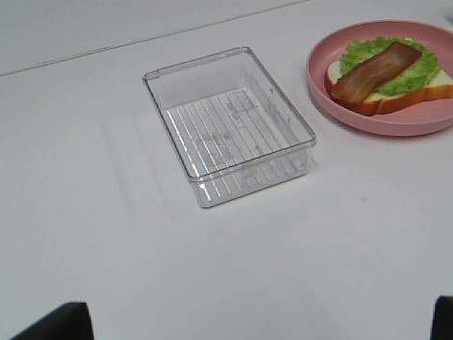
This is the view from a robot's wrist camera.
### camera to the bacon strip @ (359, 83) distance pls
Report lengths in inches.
~21.3 inches

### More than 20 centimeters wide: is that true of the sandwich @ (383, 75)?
no

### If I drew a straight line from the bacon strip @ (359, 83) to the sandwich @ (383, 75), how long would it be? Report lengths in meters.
~0.033 meters

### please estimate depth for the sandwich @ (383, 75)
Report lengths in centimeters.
~54.8 centimeters

